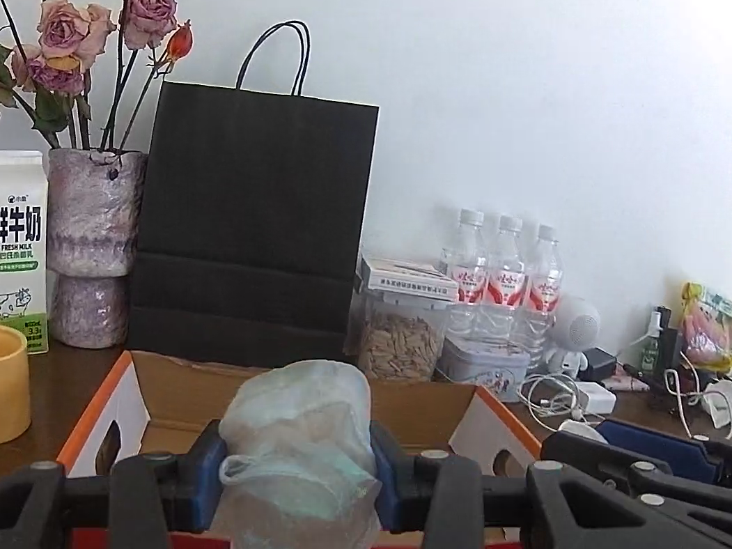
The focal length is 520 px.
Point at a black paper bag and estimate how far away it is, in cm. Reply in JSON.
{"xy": [256, 184], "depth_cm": 57.0}
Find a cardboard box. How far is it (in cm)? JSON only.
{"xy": [163, 400], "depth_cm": 44.8}
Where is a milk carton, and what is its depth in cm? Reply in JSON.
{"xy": [12, 215], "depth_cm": 50.2}
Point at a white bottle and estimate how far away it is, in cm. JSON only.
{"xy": [465, 259], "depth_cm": 68.1}
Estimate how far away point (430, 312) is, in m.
0.602
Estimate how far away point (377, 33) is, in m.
0.628
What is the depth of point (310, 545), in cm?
12.0
